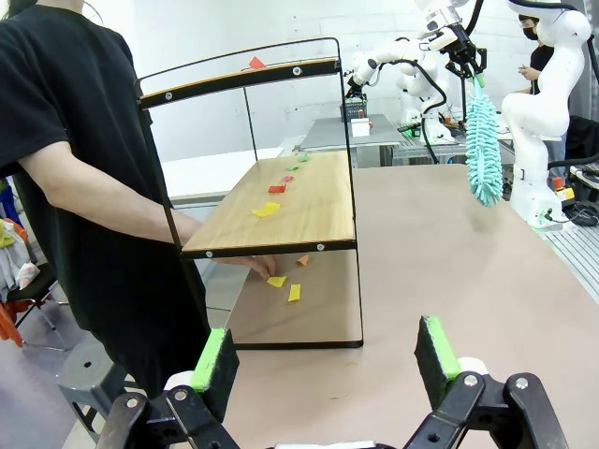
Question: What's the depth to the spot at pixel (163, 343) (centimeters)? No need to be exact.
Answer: Around 63 cm

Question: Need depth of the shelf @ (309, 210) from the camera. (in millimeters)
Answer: Around 432 mm

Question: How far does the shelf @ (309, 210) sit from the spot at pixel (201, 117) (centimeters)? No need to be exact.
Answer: Around 249 cm

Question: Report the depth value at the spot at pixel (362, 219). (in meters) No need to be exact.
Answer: Around 0.76 m

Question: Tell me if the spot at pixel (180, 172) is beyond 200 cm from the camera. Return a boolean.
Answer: False

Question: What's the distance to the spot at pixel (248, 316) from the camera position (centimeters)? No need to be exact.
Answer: Around 51 cm

